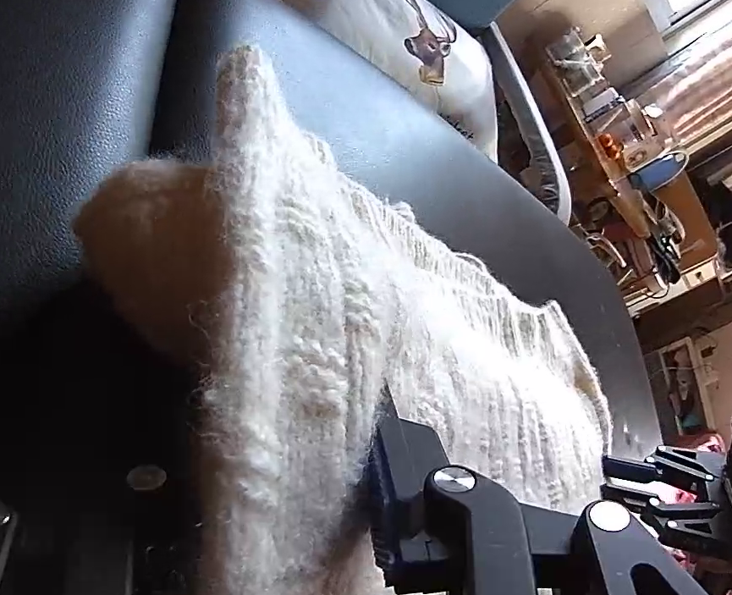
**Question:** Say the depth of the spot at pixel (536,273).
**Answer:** 2 feet

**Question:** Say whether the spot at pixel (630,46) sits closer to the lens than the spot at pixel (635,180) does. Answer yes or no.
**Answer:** yes

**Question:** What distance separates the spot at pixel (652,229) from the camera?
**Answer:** 6 feet

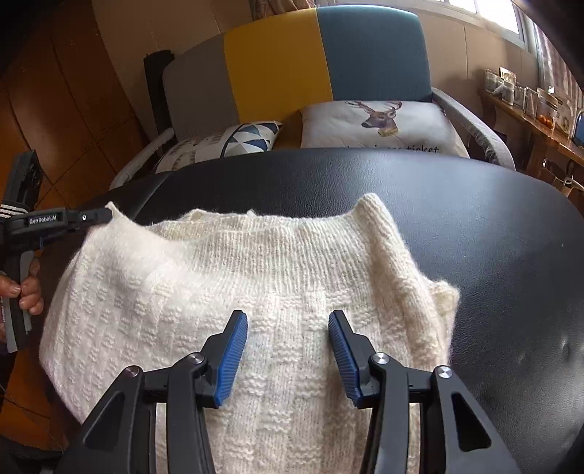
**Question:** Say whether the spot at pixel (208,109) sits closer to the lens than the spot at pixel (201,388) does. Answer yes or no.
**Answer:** no

